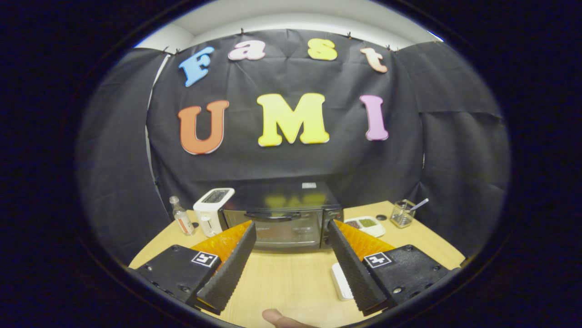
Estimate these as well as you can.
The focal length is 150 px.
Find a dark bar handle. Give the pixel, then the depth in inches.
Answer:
[278, 218], 12.9 in
